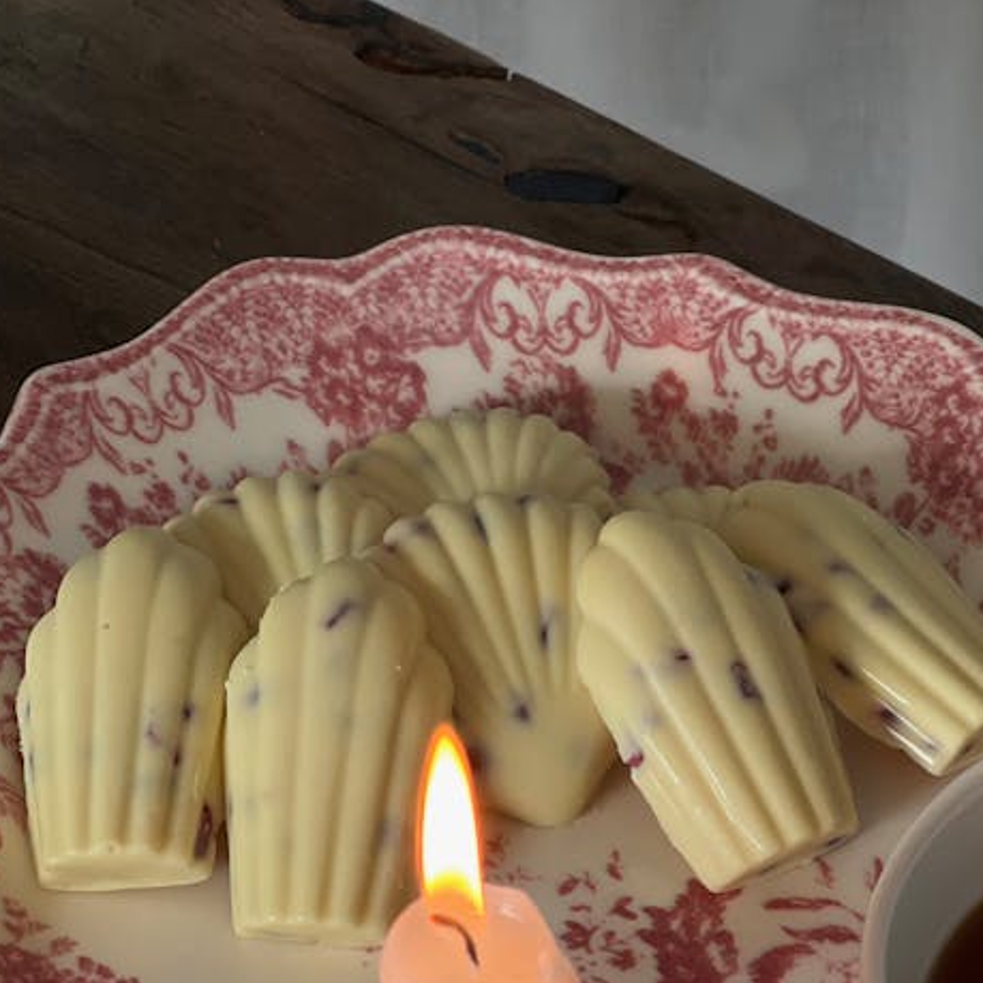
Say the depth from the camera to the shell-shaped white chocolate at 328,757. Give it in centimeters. ~43.5 cm
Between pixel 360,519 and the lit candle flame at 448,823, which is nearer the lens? the lit candle flame at 448,823
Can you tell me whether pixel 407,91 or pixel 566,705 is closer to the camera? pixel 566,705
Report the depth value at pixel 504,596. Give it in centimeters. ~45.3 cm
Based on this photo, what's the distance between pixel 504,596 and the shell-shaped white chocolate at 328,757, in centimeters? ~3.6 cm
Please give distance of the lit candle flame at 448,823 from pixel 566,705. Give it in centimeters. ~10.5 cm
